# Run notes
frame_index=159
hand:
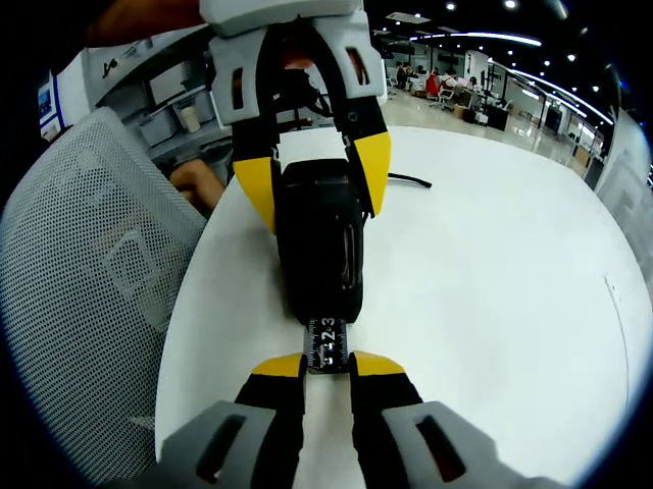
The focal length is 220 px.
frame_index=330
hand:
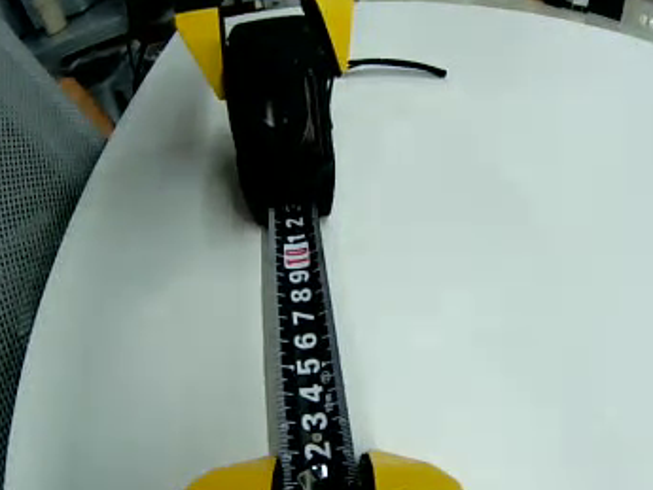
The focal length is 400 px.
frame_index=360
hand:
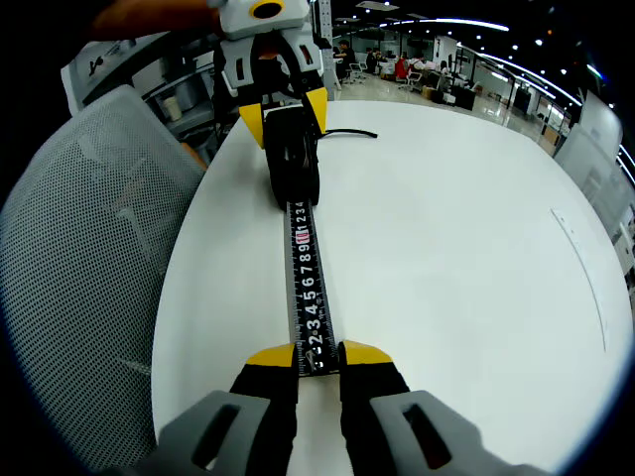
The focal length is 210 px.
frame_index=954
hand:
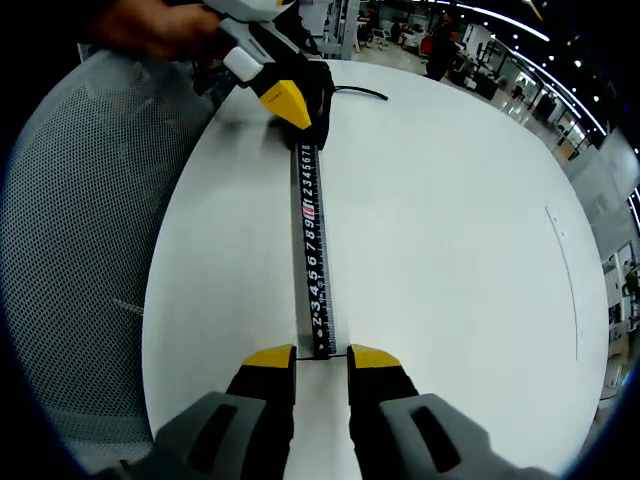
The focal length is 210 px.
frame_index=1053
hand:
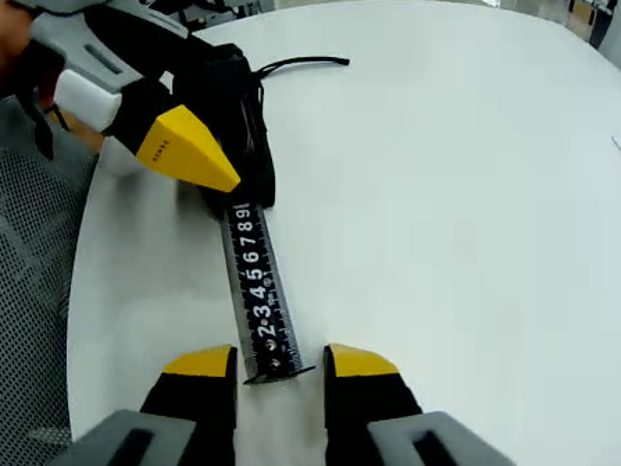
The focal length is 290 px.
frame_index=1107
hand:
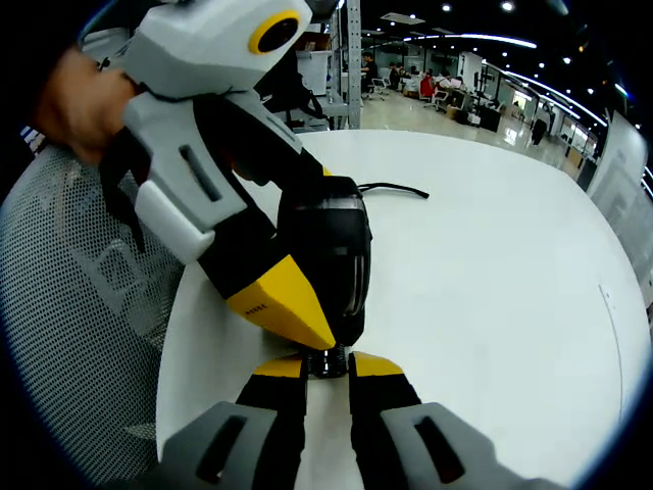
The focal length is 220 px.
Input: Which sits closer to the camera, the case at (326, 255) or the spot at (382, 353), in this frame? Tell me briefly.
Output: Looks like the case at (326, 255).
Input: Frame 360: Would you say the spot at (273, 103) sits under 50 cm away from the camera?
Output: No.
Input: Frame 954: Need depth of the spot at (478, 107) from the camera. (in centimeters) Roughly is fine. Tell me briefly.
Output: I'd say 38 cm.
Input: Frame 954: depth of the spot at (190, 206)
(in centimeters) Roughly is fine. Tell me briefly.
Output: 17 cm or so.
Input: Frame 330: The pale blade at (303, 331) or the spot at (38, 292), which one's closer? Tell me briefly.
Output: I'd say the pale blade at (303, 331).
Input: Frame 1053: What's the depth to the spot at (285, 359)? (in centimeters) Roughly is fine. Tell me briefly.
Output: 12 cm or so.
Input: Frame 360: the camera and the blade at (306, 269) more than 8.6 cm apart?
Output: Yes.
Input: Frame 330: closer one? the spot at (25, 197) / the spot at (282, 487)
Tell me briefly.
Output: Going with the spot at (282, 487).
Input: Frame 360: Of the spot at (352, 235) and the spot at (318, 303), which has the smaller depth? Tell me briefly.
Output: The spot at (318, 303) sits closer.
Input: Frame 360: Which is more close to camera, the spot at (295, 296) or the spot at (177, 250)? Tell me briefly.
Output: The spot at (295, 296).
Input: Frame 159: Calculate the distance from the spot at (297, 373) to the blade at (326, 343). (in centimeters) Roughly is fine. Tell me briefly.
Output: About 3 cm.
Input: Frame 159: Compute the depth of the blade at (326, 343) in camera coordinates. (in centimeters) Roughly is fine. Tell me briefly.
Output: Close to 11 cm.
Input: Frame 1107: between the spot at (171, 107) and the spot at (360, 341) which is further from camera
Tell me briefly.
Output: Probably the spot at (360, 341).
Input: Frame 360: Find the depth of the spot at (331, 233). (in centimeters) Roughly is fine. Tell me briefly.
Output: Around 18 cm.
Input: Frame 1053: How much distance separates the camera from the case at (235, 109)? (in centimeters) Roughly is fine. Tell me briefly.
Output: It's roughly 13 cm from the lens.
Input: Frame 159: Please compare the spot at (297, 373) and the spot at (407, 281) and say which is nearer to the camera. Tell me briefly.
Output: The spot at (297, 373) is nearer the lens.
